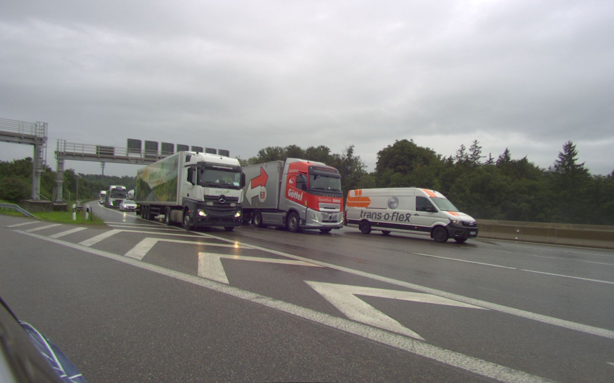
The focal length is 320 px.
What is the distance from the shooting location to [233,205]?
1581cm

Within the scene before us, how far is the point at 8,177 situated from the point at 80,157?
1571 centimetres

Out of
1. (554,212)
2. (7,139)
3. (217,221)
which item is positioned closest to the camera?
(217,221)

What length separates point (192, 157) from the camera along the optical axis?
15.6 m

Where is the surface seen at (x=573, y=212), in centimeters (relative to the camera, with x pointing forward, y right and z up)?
(6990, 5951, -460)

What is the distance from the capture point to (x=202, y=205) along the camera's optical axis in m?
14.5

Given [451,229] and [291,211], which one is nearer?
[451,229]

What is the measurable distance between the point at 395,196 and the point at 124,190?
5361cm

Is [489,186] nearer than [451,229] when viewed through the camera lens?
No

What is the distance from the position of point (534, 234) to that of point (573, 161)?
7119cm

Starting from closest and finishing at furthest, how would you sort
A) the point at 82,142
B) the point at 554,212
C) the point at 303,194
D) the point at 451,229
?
the point at 451,229
the point at 303,194
the point at 82,142
the point at 554,212

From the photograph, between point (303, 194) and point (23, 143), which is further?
point (23, 143)

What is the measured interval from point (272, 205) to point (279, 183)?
131 centimetres

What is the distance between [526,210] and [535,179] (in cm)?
828

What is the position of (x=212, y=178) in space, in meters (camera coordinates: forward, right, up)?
(17.45, -4.90, 0.64)

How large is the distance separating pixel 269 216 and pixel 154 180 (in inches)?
351

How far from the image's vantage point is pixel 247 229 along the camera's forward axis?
15.7 metres

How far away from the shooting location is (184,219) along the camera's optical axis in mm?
15658

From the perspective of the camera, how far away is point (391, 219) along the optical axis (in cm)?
1653

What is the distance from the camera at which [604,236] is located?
1516 cm

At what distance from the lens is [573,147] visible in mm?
71003

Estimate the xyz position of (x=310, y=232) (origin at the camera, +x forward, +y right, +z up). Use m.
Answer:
(14.96, 0.41, -1.94)

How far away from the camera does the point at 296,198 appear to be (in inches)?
653
